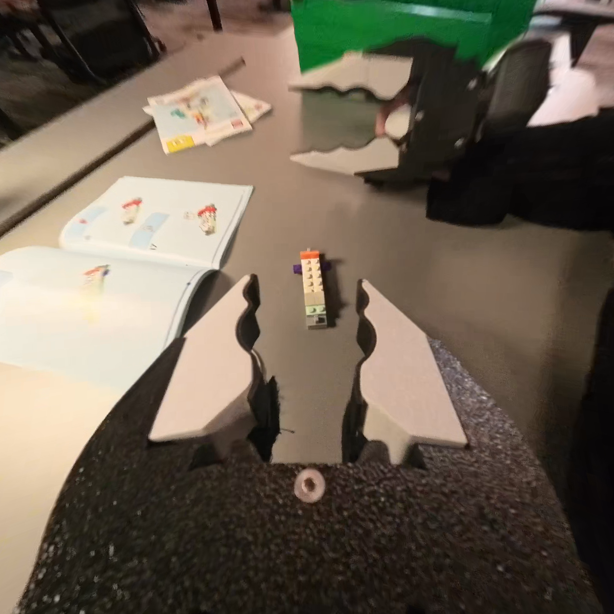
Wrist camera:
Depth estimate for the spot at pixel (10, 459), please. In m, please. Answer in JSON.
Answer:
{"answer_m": 0.173}
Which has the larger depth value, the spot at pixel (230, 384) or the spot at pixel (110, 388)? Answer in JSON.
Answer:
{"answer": "spot at pixel (110, 388)"}
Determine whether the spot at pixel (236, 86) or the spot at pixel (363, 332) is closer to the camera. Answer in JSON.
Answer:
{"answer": "spot at pixel (363, 332)"}
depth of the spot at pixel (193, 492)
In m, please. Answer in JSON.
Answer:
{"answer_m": 0.049}
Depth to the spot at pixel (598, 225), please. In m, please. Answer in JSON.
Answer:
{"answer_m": 0.251}
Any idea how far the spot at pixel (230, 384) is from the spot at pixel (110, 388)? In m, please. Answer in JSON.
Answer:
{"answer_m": 0.179}
